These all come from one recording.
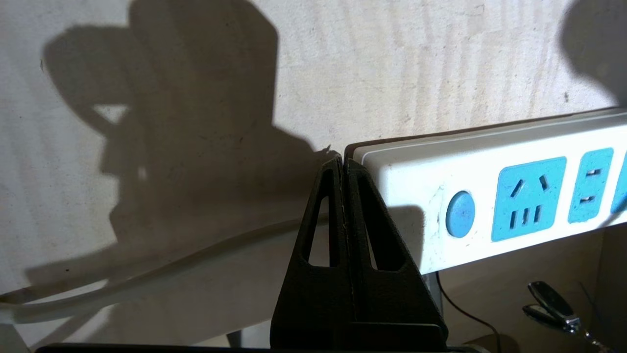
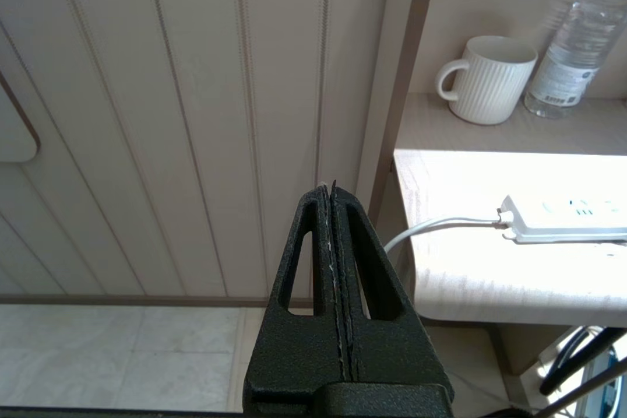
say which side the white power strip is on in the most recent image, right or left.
right
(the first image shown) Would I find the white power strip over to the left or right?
right
